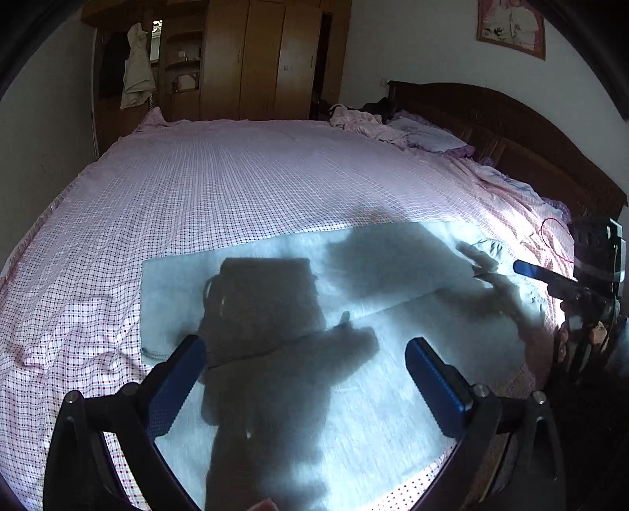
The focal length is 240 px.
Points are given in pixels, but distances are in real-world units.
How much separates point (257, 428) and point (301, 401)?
1.78 inches

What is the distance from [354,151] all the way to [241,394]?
903mm

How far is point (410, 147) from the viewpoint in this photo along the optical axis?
122.4 cm

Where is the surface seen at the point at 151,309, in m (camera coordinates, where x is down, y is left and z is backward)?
(0.045, 0.168, -0.227)

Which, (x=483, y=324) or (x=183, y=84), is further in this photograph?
(x=183, y=84)

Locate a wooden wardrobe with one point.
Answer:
[266,59]

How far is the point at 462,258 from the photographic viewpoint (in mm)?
380

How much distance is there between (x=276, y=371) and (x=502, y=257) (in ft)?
1.769

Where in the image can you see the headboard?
(510,129)

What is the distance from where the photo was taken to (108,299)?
22.3 cm

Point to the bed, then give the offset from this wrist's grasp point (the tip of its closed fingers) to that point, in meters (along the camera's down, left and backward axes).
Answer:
(235, 177), offset (-0.246, 0.155, -0.383)

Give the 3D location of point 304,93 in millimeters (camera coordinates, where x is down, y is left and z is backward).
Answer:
(-2099, -23, -2336)

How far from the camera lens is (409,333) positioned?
0.248m

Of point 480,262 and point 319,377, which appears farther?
point 480,262

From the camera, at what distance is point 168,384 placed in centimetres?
6.8

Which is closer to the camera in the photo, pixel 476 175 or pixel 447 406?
pixel 447 406

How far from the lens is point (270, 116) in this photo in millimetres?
2431

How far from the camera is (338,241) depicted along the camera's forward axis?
0.361 m

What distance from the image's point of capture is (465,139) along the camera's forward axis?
48.57 inches

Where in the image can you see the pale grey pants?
[393,392]

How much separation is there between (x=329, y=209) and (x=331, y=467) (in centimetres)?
39.9
